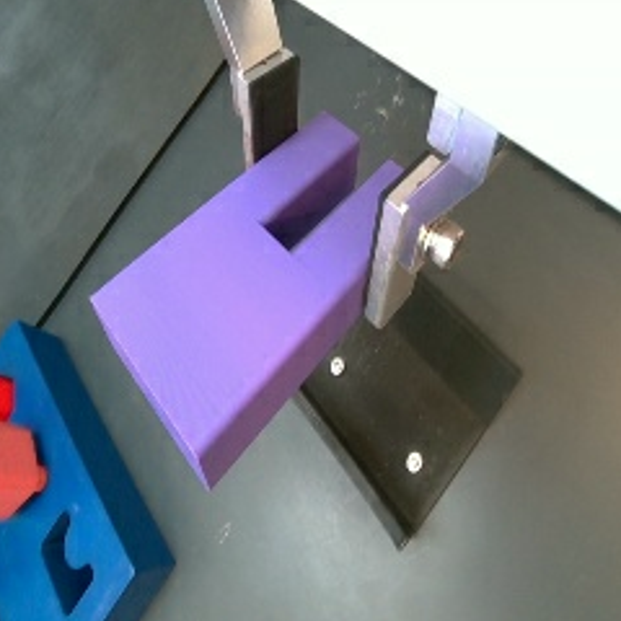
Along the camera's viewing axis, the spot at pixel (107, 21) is 15.3 inches out.
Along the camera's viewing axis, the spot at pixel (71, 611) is 11.4 inches out.
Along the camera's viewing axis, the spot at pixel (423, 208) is 4.4 inches out.
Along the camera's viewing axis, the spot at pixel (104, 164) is 16.3 inches out.
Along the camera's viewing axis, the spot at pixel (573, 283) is 11.2 inches out.
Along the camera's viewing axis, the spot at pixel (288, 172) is 6.0 inches out.
